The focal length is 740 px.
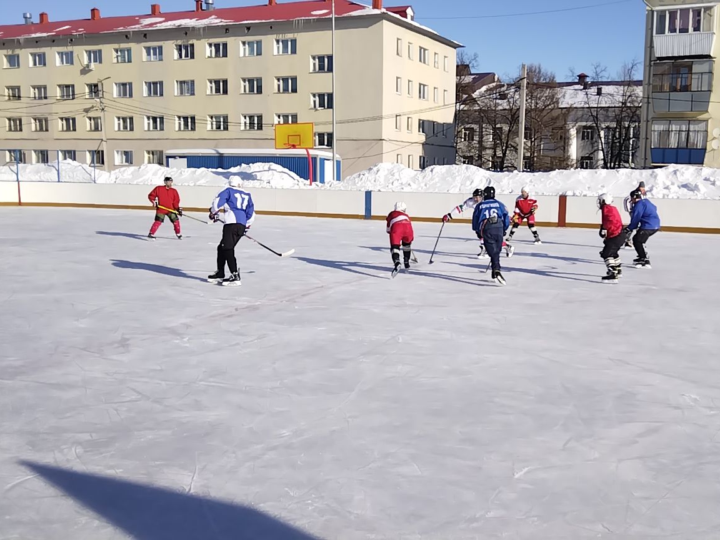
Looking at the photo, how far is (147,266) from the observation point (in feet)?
35.5

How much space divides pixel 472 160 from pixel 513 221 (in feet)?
137

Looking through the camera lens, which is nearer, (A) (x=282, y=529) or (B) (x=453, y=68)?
(A) (x=282, y=529)

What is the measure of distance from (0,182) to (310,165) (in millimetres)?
12853

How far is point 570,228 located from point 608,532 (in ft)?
55.0

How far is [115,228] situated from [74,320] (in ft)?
35.0

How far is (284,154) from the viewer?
116 feet

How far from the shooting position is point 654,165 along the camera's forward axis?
30990 millimetres

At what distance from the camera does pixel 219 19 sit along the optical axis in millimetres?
42436

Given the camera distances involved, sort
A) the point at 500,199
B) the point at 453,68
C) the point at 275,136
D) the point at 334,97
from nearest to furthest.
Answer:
the point at 500,199, the point at 334,97, the point at 275,136, the point at 453,68

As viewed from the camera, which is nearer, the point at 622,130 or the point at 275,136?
the point at 275,136

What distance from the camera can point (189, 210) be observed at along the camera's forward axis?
76.1 feet

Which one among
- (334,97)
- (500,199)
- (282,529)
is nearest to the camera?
(282,529)

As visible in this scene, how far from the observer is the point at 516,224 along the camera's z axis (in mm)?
13962

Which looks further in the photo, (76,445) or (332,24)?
(332,24)

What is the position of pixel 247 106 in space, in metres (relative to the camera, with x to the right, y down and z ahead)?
(-6.22, -9.13, 41.80)

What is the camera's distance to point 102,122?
4555 centimetres

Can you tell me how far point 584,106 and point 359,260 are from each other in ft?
159

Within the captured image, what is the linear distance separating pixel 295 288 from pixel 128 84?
131ft

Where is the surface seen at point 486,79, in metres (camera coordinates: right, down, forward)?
(11.15, -16.78, 64.42)

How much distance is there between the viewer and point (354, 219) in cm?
2083

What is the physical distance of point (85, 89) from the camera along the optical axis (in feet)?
151

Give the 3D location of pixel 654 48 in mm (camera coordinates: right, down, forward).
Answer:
(12339, -9301, 30318)
